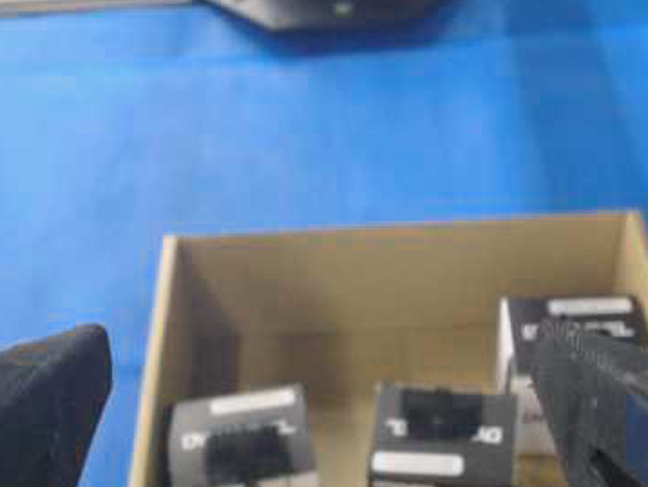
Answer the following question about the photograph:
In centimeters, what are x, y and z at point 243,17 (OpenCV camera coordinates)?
(-5.4, -15.2, 80.3)

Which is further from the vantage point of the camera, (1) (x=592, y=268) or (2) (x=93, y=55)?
(2) (x=93, y=55)

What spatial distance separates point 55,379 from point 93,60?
0.67 m

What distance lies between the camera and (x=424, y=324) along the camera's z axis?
0.58m

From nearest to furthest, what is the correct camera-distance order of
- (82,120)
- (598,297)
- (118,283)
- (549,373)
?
(549,373) → (598,297) → (118,283) → (82,120)

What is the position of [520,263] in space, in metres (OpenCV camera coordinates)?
(0.091, 0.009, 0.550)

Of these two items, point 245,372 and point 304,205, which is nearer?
point 245,372

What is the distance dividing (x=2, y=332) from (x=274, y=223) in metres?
0.16

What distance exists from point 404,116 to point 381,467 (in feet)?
1.01

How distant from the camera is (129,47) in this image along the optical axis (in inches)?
31.07

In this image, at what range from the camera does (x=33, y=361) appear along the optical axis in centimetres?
13.1

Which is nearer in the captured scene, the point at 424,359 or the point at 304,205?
the point at 424,359

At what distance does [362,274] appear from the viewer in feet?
1.82

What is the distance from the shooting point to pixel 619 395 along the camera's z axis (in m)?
0.13

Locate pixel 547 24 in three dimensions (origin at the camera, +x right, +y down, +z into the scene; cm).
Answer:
(14.4, -14.1, 77.4)

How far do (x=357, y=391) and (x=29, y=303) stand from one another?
0.607ft

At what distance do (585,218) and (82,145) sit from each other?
1.054 feet

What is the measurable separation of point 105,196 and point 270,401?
0.24 m

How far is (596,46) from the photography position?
0.75 metres

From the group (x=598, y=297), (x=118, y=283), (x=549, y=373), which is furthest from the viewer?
(x=118, y=283)

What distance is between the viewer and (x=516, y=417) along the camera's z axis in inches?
18.43

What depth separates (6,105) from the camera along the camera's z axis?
2.456 feet

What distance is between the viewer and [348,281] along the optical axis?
55.8cm
